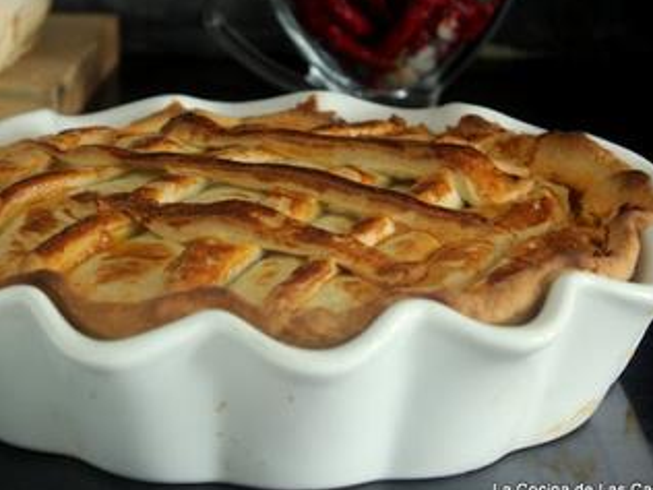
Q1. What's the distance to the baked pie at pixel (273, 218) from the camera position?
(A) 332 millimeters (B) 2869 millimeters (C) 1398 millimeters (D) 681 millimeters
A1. (D)

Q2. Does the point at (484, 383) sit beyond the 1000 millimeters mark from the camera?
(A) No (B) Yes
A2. (A)

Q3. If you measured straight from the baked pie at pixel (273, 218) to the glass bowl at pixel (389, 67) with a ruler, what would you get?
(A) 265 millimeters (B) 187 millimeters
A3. (A)

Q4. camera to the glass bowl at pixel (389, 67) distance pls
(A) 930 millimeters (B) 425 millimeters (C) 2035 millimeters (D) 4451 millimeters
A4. (A)

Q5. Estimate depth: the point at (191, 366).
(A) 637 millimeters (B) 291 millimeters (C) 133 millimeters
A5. (A)

